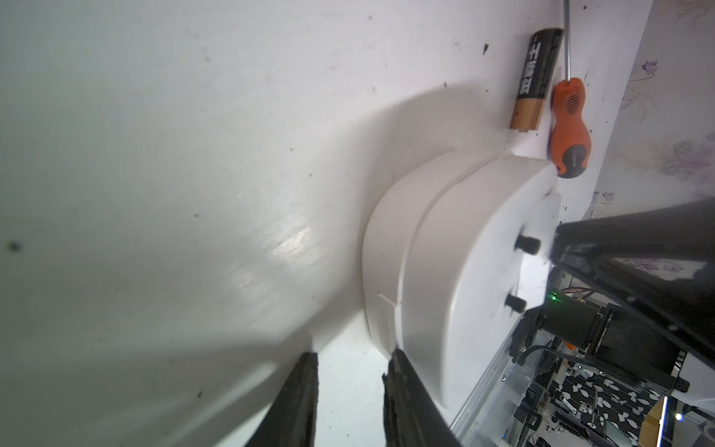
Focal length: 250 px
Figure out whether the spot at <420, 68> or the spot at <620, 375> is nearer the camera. The spot at <420, 68>.
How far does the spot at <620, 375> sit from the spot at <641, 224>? Approx. 370 millimeters.
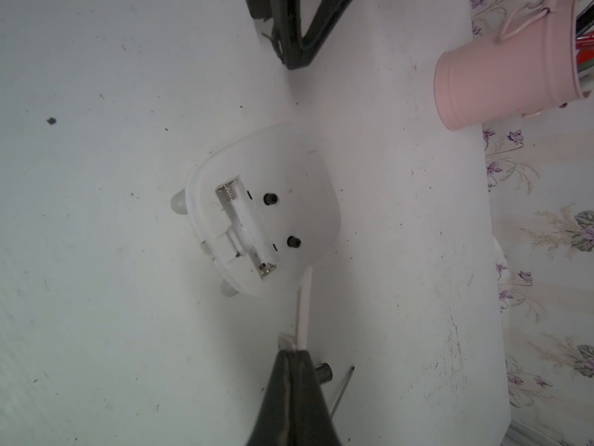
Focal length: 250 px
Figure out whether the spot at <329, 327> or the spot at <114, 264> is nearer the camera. The spot at <114, 264>.
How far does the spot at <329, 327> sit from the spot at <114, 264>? Approx. 178 millimeters.
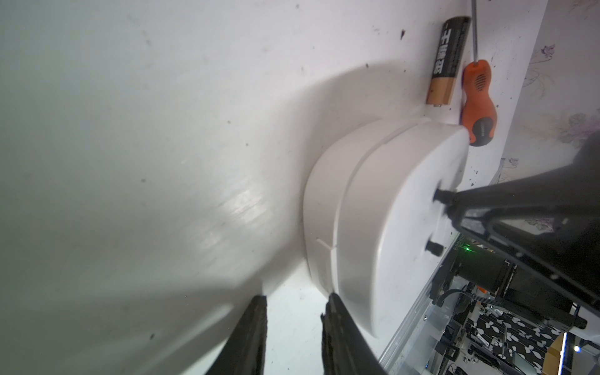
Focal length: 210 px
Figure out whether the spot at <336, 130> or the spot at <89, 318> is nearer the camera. The spot at <89, 318>.
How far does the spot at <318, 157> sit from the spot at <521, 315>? Approx. 446 millimeters.
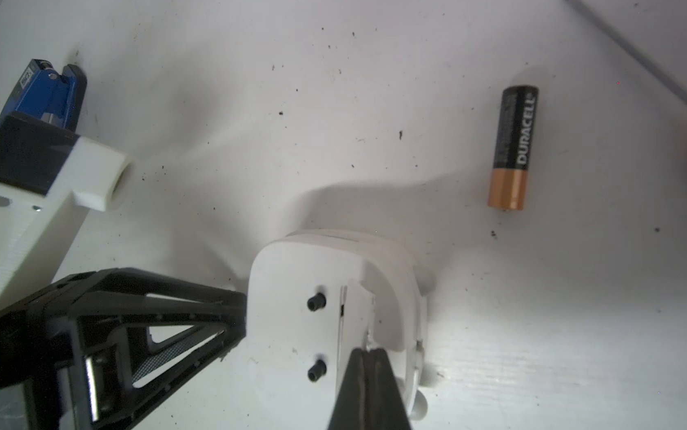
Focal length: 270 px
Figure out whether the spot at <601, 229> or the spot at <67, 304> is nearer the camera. The spot at <601, 229>.
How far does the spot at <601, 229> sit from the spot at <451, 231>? Approx. 60 millimeters.
